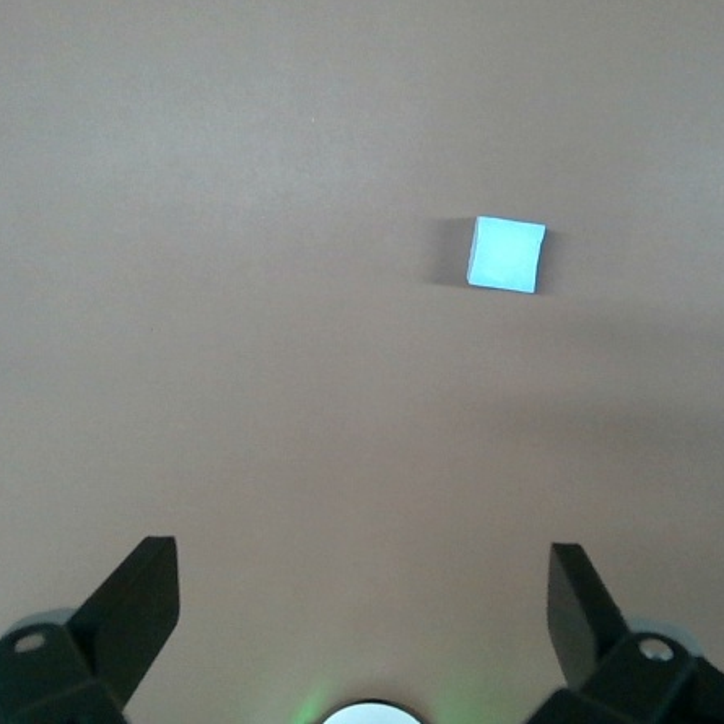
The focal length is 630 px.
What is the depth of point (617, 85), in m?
0.590
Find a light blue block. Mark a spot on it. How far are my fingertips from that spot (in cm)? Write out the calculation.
Where the fingertips would meet: at (364, 579), depth ≈ 16.4 cm
Light blue block: at (505, 248), depth ≈ 57.5 cm
Forward = object depth − fingertip depth = 57.5 − 16.4 = 41.1 cm
Right of the fingertips ≈ 10.3 cm
Down from the fingertips ≈ -14.6 cm
Total distance = √(forward² + right² + down²) = √(41.1² + 10.3² + (-14.6)²) = 44.8 cm
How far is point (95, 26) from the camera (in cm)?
61.0
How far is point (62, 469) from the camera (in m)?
0.686
